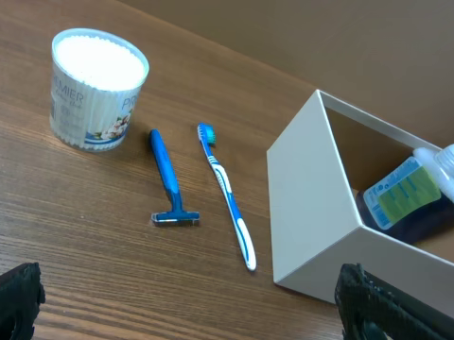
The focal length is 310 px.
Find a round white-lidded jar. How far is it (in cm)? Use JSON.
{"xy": [100, 65], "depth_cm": 25.2}
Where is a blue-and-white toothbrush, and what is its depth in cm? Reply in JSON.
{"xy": [205, 128], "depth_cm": 36.7}
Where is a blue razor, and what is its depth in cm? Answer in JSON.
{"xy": [176, 217], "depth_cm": 26.8}
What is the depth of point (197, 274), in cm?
24.8
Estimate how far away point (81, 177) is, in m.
0.267
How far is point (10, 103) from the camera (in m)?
0.292
